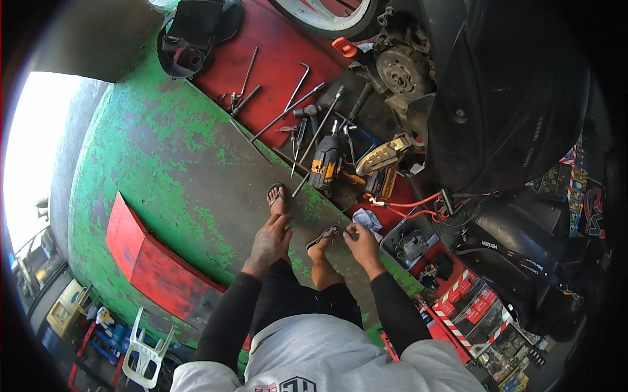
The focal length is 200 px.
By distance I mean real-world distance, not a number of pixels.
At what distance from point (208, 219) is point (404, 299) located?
3.739 ft

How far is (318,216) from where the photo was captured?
127.4cm

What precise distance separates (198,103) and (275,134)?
719mm

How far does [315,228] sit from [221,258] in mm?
681

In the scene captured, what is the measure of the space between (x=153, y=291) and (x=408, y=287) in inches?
88.15

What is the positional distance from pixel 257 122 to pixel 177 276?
1.139 metres

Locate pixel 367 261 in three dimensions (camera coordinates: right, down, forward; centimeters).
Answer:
(14.9, 17.1, 50.4)

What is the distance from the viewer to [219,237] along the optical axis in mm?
1184

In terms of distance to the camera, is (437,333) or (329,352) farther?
(437,333)

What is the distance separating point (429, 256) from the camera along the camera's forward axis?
876 mm

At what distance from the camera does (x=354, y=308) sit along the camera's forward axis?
58.6 cm

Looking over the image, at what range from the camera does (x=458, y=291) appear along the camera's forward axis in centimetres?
139.7

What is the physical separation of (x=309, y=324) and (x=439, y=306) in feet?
6.083

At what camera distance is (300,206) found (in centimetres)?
122.6

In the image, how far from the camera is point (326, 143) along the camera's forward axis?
0.541 metres

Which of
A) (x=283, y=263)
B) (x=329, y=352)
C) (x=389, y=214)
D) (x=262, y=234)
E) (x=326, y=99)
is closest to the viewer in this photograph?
(x=329, y=352)

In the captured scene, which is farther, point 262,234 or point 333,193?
point 333,193

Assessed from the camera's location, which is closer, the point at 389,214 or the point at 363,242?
the point at 363,242

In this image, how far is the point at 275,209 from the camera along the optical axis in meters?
1.146

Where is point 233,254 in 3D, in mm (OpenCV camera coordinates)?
(-526, 377, 1234)

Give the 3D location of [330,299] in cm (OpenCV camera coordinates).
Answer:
(5.7, 31.6, 57.0)

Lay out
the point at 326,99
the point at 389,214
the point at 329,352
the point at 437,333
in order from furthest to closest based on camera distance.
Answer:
the point at 437,333 → the point at 389,214 → the point at 326,99 → the point at 329,352

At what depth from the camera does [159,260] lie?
97.9cm
